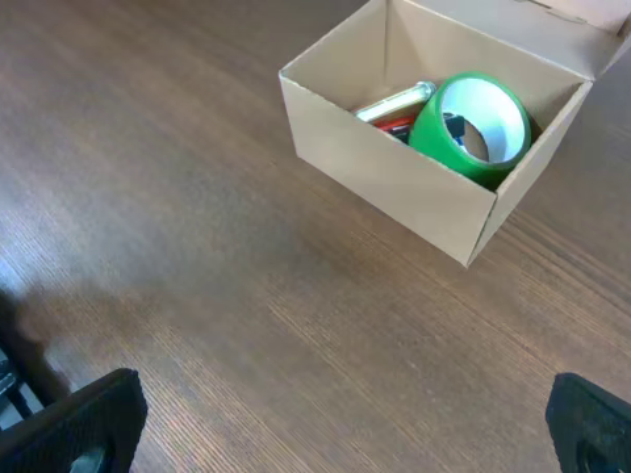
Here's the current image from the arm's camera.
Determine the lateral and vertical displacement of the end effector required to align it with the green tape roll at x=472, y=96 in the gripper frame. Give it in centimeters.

10.6 cm to the right / 2.7 cm up

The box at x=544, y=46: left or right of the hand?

Right

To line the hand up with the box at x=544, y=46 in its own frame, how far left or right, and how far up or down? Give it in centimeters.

15.5 cm to the right / 6.8 cm up

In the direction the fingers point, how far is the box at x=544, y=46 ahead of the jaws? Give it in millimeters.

Approx. 299 mm

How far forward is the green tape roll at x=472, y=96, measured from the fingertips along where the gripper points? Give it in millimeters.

Approx. 313 mm

